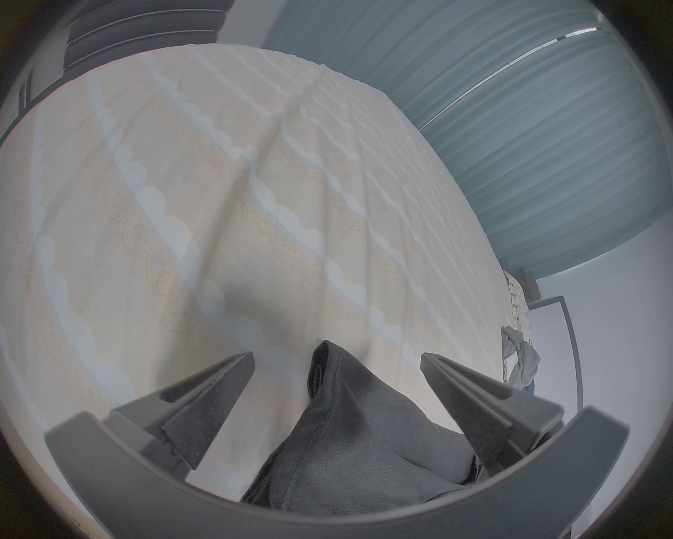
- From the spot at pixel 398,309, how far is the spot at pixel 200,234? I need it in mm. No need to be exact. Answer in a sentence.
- The distance of the spot at pixel 398,309 from the spot at pixel 200,234 is about 171 mm.
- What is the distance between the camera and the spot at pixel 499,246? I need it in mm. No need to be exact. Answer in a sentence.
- From the viewpoint of this photo, the spot at pixel 499,246 is 1250 mm away.
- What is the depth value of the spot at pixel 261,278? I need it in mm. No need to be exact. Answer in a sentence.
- The range from the camera to the spot at pixel 261,278 is 107 mm.
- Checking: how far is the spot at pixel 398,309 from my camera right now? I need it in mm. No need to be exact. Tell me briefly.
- The depth of the spot at pixel 398,309 is 172 mm.
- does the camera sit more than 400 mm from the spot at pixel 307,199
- nope
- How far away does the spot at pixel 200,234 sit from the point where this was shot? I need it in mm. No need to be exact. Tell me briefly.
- The spot at pixel 200,234 sits 85 mm from the camera.
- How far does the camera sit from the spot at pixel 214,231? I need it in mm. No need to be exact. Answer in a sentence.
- The image puts the spot at pixel 214,231 at a depth of 93 mm.
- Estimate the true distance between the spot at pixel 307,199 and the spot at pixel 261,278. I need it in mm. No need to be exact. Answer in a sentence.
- In the real scene, the spot at pixel 307,199 and the spot at pixel 261,278 are separated by 81 mm, point to point.
